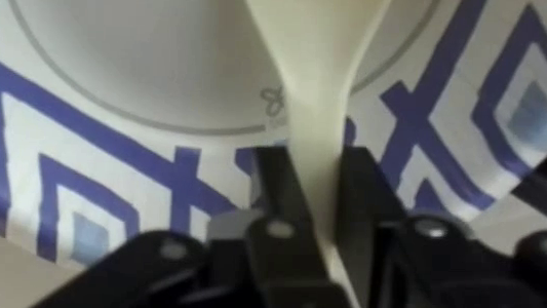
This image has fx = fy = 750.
### I want to know how far the spot at 103,131 is from the camera.
about 183 millimeters

### For this image, determine the depth of the spot at 537,248.
about 128 millimeters

### Find the depth of the spot at 443,196.
about 177 millimeters

### Quick one: depth of the spot at 244,4?
about 179 millimeters

### i need the depth for the spot at 105,181
about 183 millimeters

### quick q: the spot at 329,290 under 240 millimeters from the cam? Return a boolean.
true

### Range to the spot at 207,53?
about 185 millimeters

